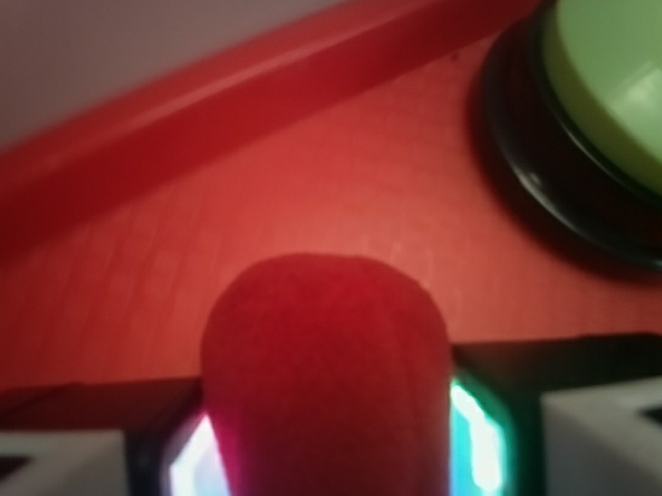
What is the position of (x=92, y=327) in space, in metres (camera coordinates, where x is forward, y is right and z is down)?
(0.096, -0.059, 0.020)

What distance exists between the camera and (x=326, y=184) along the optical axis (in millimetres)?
111

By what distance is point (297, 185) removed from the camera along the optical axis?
0.362ft

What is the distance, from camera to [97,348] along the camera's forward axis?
0.309 feet

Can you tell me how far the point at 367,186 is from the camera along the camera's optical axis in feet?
0.365

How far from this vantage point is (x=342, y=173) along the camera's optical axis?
0.112 m

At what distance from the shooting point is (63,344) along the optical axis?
0.309 feet

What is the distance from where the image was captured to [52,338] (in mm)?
94

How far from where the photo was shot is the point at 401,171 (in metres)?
0.113

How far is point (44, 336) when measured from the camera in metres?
0.094

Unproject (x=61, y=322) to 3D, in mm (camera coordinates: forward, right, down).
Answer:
(96, -68, 19)
